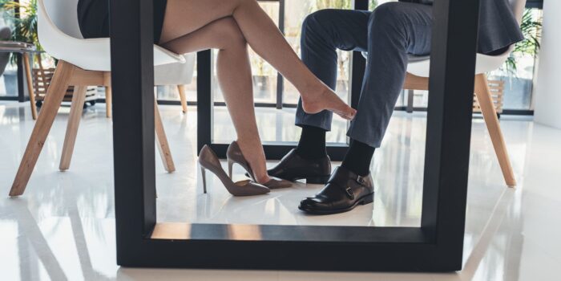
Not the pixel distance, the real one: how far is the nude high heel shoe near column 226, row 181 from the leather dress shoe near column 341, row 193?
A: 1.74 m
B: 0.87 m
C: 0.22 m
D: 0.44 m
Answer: D
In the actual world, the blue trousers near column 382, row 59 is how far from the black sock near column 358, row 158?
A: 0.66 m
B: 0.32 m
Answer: B
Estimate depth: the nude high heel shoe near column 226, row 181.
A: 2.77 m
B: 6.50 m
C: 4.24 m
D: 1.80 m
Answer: A
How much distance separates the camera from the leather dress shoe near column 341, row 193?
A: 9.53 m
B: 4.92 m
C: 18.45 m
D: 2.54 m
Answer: D
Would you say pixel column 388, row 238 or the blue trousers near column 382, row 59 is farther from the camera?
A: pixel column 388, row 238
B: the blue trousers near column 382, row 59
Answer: B
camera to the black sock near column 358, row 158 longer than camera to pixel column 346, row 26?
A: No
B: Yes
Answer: A
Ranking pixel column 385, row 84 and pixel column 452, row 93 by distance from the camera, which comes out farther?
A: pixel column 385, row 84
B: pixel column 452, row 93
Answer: A
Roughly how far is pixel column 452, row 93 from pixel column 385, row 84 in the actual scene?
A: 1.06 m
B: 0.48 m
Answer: B
